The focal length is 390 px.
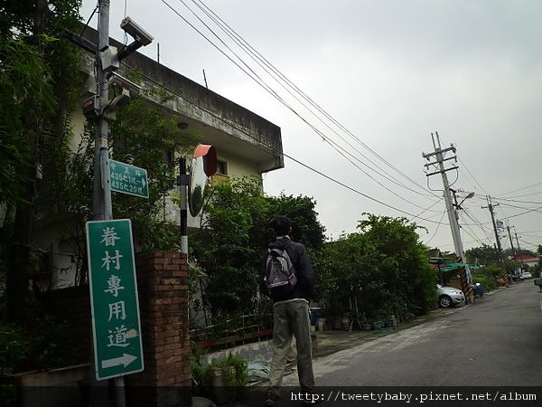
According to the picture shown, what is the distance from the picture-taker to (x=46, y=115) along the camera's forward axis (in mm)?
5824

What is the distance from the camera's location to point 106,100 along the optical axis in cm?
426

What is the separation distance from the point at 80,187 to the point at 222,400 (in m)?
3.70

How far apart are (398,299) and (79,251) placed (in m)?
11.9

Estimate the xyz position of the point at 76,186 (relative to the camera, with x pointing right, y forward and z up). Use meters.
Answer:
(-2.95, 5.90, 0.25)

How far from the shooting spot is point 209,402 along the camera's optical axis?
4.39 m

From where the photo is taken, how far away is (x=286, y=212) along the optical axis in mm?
9820

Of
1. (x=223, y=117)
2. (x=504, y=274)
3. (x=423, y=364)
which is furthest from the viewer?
(x=504, y=274)

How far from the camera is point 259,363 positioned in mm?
6566

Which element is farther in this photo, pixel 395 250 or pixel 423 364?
pixel 395 250

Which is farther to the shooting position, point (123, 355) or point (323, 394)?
point (323, 394)

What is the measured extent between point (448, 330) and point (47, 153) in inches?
392

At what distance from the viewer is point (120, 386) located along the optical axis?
3562 mm

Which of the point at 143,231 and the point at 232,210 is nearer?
the point at 143,231

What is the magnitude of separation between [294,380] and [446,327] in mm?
7327

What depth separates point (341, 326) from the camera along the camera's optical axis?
45.2 ft

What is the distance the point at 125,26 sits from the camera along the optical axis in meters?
4.50

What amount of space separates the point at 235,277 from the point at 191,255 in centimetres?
102

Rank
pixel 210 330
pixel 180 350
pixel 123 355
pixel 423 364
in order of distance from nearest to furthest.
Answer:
pixel 123 355 < pixel 180 350 < pixel 423 364 < pixel 210 330

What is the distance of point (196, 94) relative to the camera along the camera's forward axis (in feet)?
34.3

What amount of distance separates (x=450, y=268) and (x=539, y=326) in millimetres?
14460

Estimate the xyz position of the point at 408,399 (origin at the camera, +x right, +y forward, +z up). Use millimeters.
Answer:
(1416, 4004, -2010)

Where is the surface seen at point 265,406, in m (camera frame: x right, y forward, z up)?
(-0.06, 3.89, -2.03)
